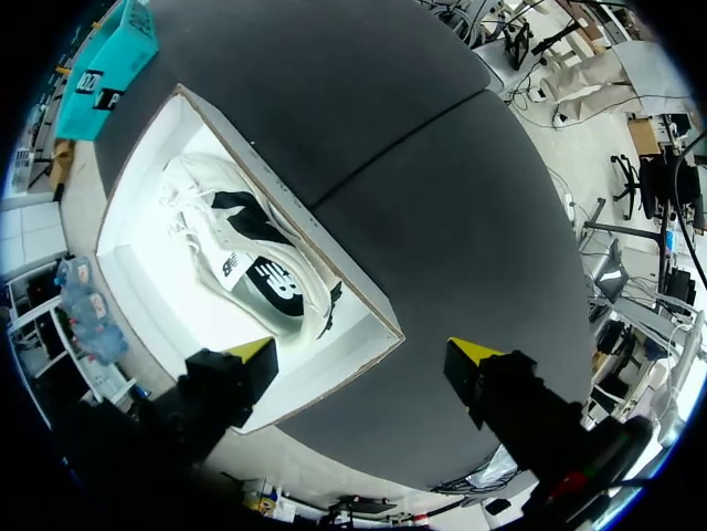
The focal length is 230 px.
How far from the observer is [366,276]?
29.0 centimetres

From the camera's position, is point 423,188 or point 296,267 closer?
point 296,267

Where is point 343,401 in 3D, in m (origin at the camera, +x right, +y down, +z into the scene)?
(-0.027, 0.242, 0.349)

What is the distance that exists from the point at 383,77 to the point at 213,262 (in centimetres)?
31.2

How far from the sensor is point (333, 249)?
238 millimetres

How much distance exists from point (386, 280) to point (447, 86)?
297mm

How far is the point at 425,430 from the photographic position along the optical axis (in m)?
0.376

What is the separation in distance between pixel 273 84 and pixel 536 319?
0.580 meters

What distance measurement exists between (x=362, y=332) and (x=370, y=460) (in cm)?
40.4

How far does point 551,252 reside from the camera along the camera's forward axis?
306mm

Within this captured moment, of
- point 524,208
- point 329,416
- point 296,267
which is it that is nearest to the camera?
point 296,267

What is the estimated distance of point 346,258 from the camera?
26.3 cm

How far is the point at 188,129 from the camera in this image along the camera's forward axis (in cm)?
22.5

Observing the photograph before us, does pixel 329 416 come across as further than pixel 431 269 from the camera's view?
Yes

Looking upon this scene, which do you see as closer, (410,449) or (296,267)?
(296,267)

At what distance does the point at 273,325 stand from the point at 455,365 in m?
0.187

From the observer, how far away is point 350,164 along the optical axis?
272 mm

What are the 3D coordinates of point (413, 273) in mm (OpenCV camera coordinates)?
(73, 18, 303)

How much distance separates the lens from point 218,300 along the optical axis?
20.0 centimetres

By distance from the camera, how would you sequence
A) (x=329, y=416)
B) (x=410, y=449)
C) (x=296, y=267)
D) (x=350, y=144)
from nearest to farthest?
(x=296, y=267)
(x=350, y=144)
(x=329, y=416)
(x=410, y=449)

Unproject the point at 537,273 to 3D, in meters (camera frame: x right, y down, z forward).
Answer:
(0.306, 0.023, 0.312)

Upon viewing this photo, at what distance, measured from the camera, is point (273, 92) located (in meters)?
0.244

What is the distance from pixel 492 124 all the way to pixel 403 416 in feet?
1.703
